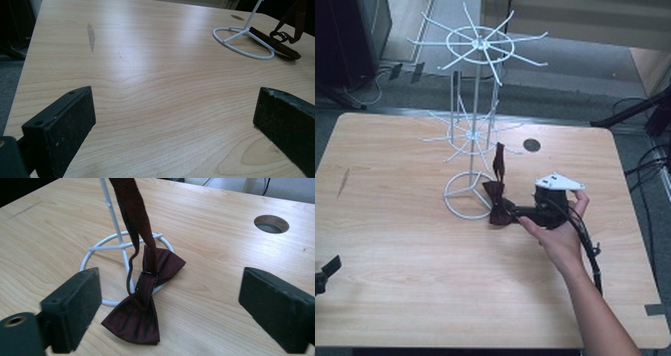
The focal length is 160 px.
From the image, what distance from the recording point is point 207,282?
20.2 centimetres

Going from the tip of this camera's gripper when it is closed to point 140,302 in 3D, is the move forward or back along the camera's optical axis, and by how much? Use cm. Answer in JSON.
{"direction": "forward", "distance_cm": 5.0}

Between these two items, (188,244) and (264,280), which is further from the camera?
(188,244)

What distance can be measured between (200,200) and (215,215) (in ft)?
0.185

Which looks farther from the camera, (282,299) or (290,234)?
(290,234)

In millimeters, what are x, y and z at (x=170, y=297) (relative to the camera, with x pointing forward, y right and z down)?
(194, 15, 37)

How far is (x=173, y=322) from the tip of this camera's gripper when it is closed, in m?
0.083

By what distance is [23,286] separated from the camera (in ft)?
0.735

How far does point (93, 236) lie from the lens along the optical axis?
0.918 feet

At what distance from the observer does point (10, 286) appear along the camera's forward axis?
227 mm

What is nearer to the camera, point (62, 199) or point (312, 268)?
point (312, 268)

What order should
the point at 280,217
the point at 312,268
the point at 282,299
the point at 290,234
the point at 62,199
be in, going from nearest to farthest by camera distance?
the point at 282,299 < the point at 312,268 < the point at 290,234 < the point at 280,217 < the point at 62,199

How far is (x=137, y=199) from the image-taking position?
0.105 meters

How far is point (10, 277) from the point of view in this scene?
9.38 inches

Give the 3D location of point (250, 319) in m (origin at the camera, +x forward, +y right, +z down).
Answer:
(0.169, 0.098, 0.055)

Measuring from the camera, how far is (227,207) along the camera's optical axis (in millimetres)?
294

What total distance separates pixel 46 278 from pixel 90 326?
111 millimetres

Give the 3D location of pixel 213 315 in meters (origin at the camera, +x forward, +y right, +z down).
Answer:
(0.176, 0.061, 0.052)

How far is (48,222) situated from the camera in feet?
1.069

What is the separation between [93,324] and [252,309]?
0.158 metres

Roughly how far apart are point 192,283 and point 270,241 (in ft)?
0.448

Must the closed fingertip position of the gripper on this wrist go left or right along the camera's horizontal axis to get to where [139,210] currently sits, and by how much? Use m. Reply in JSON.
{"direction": "left", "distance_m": 0.021}

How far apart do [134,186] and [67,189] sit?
0.420m

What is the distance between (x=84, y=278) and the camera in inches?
2.99

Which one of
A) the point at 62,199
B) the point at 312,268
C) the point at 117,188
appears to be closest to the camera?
the point at 117,188

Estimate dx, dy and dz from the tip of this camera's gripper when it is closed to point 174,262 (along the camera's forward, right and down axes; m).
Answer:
(0.093, 0.014, -0.012)

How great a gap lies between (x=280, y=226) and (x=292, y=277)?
10.0 cm
